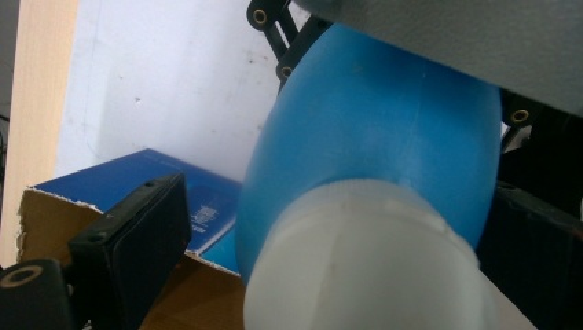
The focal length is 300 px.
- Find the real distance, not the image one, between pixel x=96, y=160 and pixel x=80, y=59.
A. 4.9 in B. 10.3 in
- A. 4.9 in
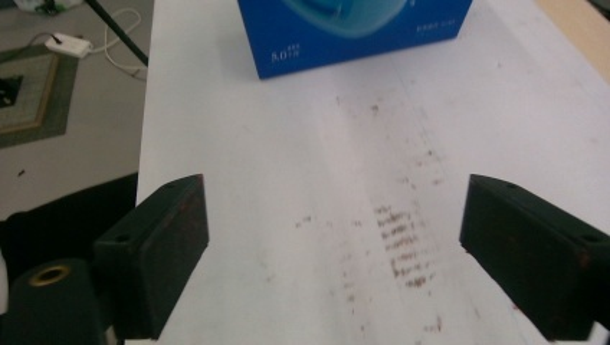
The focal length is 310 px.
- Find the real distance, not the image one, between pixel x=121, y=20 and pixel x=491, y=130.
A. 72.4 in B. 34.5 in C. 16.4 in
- A. 72.4 in
